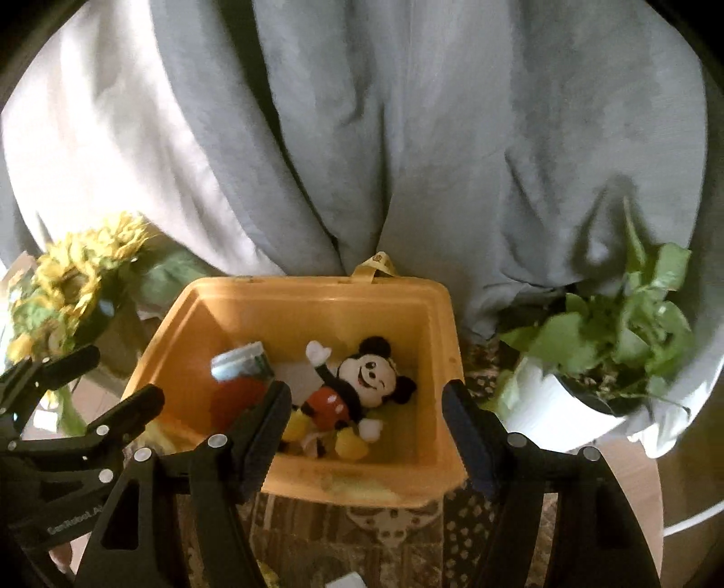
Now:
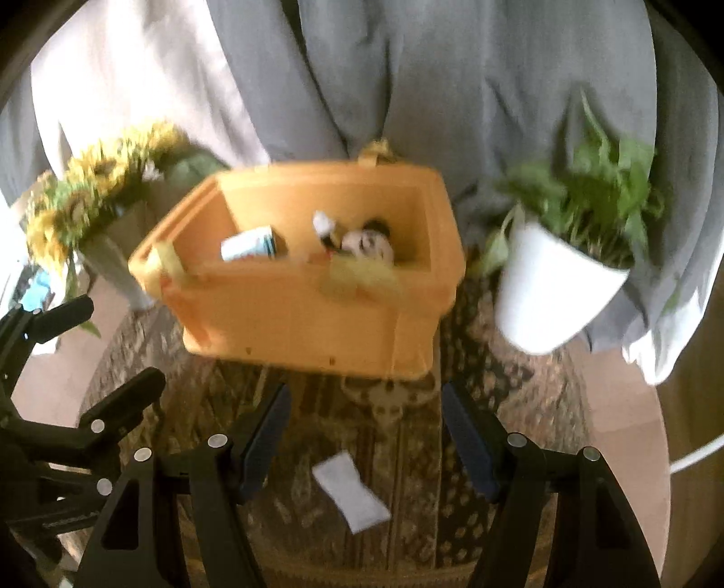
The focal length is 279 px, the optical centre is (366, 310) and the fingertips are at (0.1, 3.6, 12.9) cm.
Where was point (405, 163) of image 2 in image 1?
[406, 278]
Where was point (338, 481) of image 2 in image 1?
out of view
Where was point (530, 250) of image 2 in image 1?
[542, 396]
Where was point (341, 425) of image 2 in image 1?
[349, 548]
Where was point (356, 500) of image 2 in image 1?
out of view
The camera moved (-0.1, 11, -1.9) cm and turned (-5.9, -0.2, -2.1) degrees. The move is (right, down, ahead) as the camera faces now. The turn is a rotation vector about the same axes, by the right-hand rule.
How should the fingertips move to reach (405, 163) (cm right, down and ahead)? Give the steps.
In image 1: (406, 278)
Lens distortion: too large to triangulate
Depth ~ 28.7 cm
Right of the camera ~ 4.5 cm
Down from the camera ~ -16.9 cm
From the fingertips = (right, down, depth) - fingertips = (4.5, -16.9, 28.7) - (0.1, 3.6, 12.9) = (4.4, -20.5, 15.8) cm
Is that point where the fingertips would close? no
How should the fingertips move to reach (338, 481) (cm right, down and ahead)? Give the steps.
In image 1: out of view, so can't triangulate
Depth ~ 21.3 cm
Right of the camera ~ -2.5 cm
Down from the camera ~ 15.2 cm
From the fingertips = (right, down, depth) - fingertips = (-2.5, 15.2, 21.3) - (0.1, 3.6, 12.9) = (-2.6, 11.6, 8.4) cm
Is that point where the fingertips would close? no
